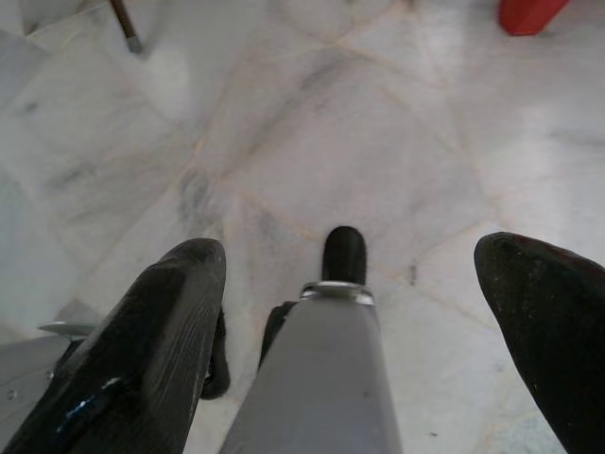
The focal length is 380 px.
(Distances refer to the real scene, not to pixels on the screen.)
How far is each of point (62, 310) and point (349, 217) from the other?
589 mm

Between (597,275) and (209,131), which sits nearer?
(597,275)

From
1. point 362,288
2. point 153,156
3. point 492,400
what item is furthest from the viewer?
point 153,156

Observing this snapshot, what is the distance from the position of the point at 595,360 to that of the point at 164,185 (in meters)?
0.721

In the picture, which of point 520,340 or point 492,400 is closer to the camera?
point 520,340

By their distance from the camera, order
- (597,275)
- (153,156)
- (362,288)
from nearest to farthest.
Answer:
1. (597,275)
2. (362,288)
3. (153,156)

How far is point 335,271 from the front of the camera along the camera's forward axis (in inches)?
23.29

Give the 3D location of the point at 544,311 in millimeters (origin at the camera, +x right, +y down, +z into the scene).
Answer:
(48, 18, 74)

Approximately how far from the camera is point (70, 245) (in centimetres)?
75.0

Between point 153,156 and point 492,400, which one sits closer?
point 492,400

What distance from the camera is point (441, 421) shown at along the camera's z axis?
625 millimetres

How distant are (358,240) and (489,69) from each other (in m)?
0.361

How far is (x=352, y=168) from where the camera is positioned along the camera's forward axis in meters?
0.663

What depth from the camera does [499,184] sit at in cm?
63.0

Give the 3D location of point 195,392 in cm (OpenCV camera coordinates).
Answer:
(-2.1, 3.6, 7.8)

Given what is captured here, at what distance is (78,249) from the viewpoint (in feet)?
2.447

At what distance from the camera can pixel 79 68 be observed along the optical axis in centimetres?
76.8

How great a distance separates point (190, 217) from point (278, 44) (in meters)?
0.348

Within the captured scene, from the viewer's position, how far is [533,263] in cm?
7.8

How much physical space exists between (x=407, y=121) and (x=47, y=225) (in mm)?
715

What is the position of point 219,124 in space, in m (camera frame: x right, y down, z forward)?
(-0.145, -0.169, 0.700)

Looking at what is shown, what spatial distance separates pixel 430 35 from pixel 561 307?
0.694 meters

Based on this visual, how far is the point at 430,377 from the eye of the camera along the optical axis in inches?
24.79
